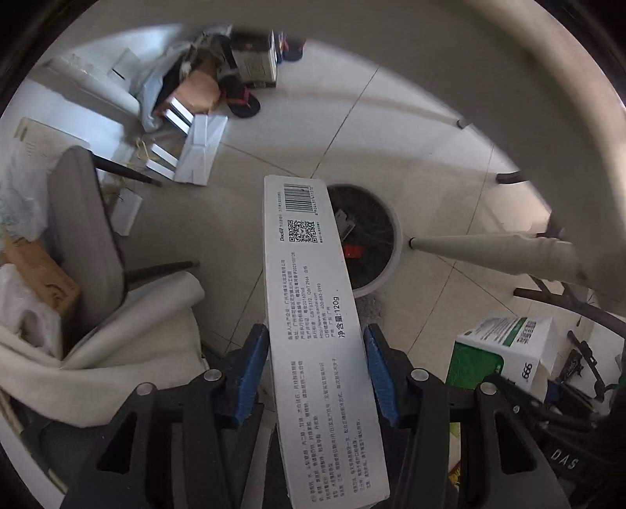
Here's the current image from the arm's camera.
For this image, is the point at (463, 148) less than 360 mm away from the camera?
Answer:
No.
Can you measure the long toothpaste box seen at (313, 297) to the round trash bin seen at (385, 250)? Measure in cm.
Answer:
Estimated: 44.7 cm.
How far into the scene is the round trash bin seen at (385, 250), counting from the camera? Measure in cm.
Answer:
It's 53.6 cm away.
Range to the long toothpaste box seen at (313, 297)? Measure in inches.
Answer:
4.9 in, roughly.
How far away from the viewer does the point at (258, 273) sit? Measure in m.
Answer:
About 0.763 m.
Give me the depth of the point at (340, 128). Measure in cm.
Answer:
Close to 72.2 cm.
